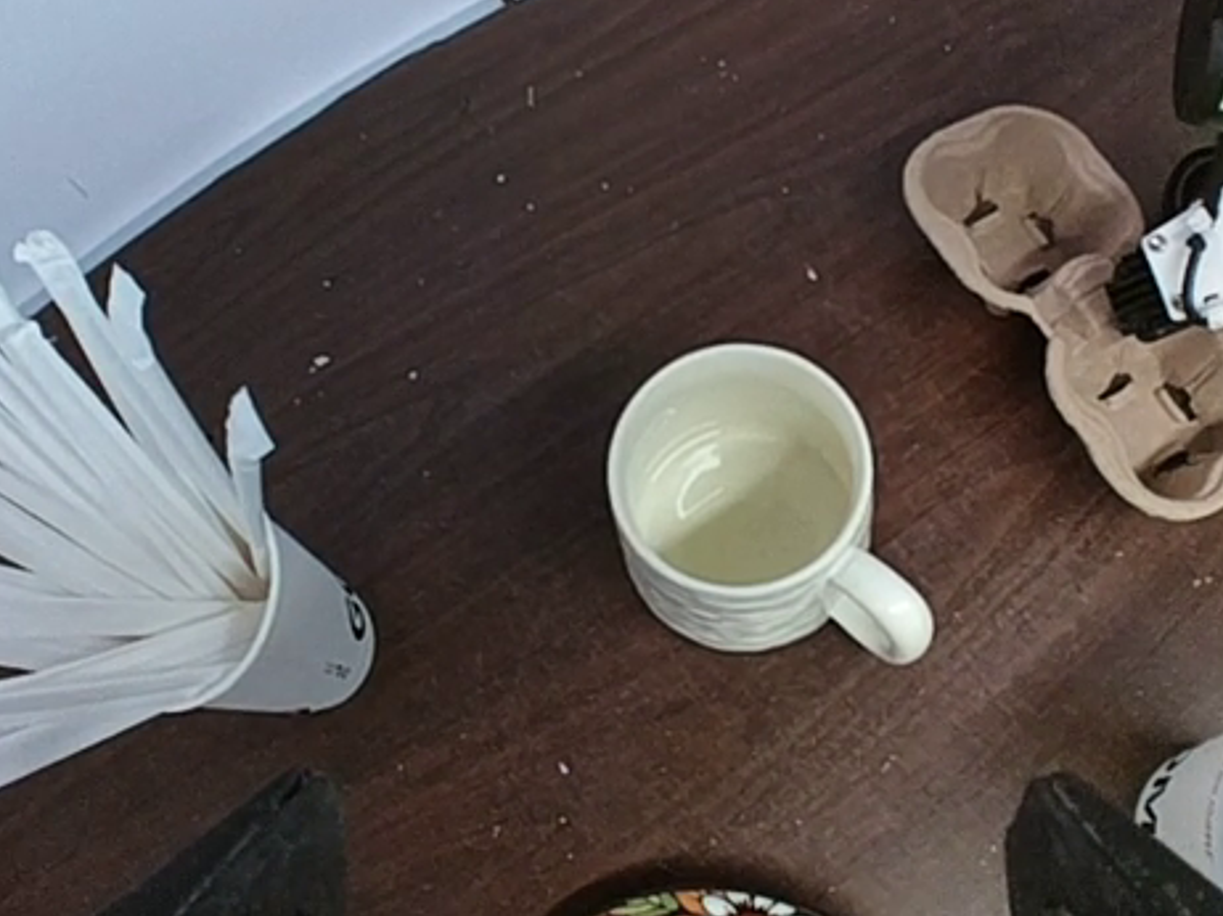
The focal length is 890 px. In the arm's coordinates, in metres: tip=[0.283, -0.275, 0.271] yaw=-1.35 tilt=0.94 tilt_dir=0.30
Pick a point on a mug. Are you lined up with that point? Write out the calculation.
Mug: pixel (742, 461)
Where the gripper would land if lowered straight down: (749, 825)
Offset right in the picture ≈ 0.000 m
Offset up in the picture ≈ 0.142 m
Picture right, in the arm's axes = (cos(yaw), sin(yaw)) = (cos(-1.35), sin(-1.35)) = (0.219, -0.976)
Picture up, in the arm's axes = (-sin(yaw), cos(yaw)) = (0.976, 0.219)
Move = offset right × picture right + offset up × picture up = 0.000 × (0.219, -0.976) + 0.142 × (0.976, 0.219) = (0.139, 0.031) m
Goal = tip + move = (0.283, -0.275) + (0.139, 0.031) = (0.422, -0.244) m
Length of the move = √(0.139² + 0.031²) = 0.142 m
Lined up (within 0.02 m)? 0.142 ≥ 0.02, so no
